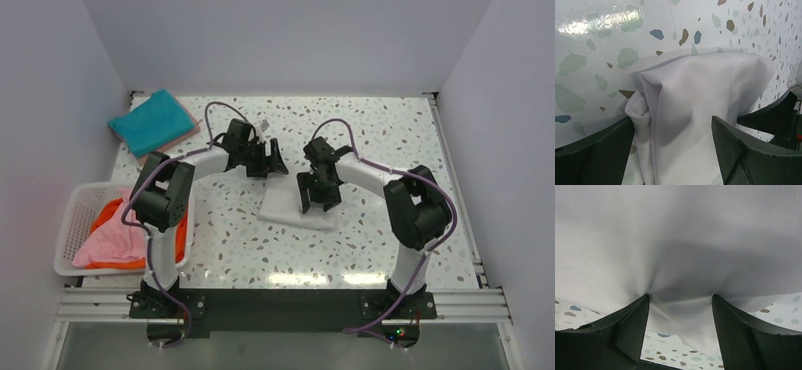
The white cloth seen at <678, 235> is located 6 centimeters from the end effector's fingertips.
